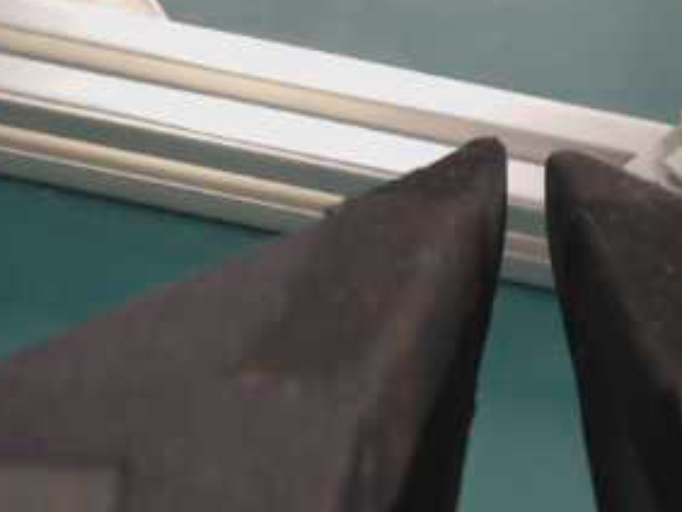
Please identify which of the spot at column 30, row 315 and the spot at column 274, row 332 is nearest the camera.
the spot at column 274, row 332
Please identify which of the spot at column 27, row 6 and the spot at column 49, row 390 is nearest the camera.
the spot at column 49, row 390
Please identify which of the spot at column 680, row 160 and the spot at column 567, row 15 is nearest the camera.
the spot at column 680, row 160
Camera distance of the spot at column 528, row 404, in millimeters?
324 mm
Can you measure the spot at column 567, row 15 to the spot at column 680, row 160, in millimeters?
71 mm
